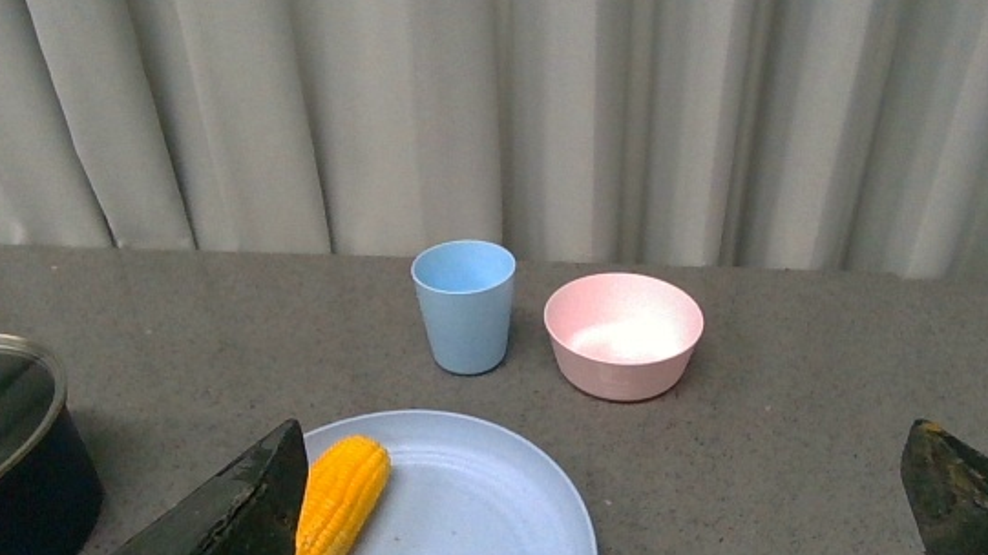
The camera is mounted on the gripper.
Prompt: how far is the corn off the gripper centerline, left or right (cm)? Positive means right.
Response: -11.2

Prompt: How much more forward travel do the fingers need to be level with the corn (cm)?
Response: 22.6

